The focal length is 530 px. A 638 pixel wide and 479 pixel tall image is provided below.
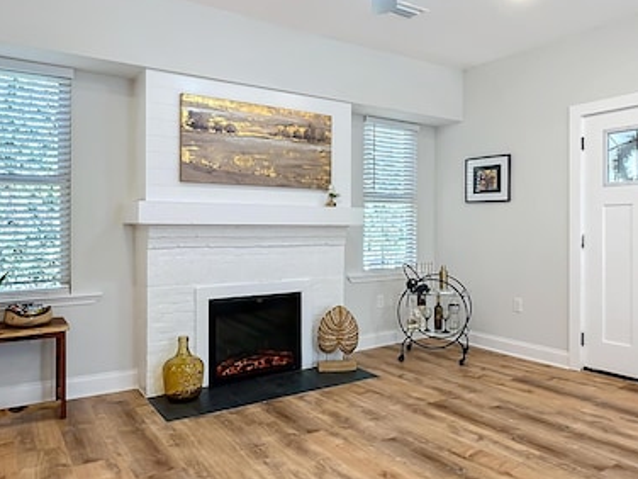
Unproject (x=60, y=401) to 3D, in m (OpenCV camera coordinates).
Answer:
(-1.58, 1.00, 3.44)

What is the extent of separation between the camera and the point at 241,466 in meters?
2.74

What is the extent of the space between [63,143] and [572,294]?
4068mm

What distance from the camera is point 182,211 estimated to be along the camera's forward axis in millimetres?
3835

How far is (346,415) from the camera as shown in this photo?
3403 millimetres

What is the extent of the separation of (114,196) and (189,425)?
1.73 meters

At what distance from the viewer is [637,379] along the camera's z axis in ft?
12.8

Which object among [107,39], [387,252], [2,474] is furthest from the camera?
[387,252]

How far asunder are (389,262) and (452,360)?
1.19m

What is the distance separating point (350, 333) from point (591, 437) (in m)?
2.03

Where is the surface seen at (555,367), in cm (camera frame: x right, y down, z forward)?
(202, 109, 435)

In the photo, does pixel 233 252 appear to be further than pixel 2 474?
Yes

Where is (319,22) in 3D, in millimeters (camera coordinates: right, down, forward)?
(20, -1689, 4079)

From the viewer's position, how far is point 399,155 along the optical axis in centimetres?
539

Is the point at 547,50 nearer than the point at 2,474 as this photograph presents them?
No

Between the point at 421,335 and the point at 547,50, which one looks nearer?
the point at 547,50

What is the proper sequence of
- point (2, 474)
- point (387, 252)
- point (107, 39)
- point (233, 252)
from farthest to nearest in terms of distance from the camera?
point (387, 252) > point (233, 252) > point (107, 39) > point (2, 474)

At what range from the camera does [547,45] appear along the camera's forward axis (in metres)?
4.40

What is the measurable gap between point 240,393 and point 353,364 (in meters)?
0.98

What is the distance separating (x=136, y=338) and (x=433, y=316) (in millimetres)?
2777

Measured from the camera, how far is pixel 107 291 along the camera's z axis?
13.0 ft

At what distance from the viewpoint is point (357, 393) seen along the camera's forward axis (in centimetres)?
384

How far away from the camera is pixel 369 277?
5176mm
